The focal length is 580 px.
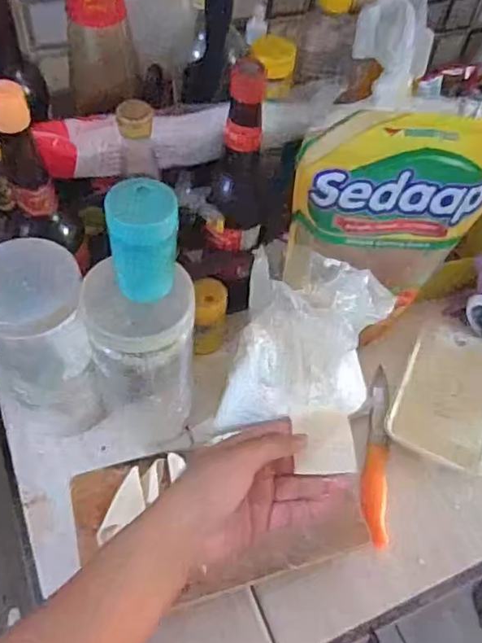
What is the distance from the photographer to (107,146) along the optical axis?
0.515 metres

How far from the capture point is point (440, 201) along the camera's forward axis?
53.7 centimetres

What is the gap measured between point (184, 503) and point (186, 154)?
1.069 ft

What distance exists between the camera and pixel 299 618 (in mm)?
530

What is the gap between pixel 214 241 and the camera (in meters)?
0.617

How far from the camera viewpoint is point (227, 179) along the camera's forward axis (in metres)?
0.581

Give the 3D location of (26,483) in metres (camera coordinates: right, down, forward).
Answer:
(-0.211, 0.159, 0.569)

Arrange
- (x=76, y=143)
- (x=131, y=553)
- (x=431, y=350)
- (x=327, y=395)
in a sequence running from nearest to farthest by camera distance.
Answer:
(x=131, y=553) → (x=76, y=143) → (x=327, y=395) → (x=431, y=350)

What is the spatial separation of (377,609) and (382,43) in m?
0.540

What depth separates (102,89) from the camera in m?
0.536

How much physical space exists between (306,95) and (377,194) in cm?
12.9

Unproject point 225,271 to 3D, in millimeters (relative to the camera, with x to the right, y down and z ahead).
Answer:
(-17, -54, 624)

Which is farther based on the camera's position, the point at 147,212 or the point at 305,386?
the point at 305,386

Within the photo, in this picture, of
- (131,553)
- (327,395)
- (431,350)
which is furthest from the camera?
(431,350)

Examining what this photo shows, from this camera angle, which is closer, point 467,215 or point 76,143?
point 76,143

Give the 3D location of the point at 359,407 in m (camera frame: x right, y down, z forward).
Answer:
(0.127, 0.092, 0.618)

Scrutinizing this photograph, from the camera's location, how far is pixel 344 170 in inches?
20.20

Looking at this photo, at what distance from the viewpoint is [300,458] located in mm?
443

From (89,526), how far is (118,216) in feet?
0.892

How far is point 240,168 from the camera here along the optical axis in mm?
588

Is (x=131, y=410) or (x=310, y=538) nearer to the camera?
(x=310, y=538)

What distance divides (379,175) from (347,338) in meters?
0.150

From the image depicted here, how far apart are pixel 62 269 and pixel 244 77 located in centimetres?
22.7
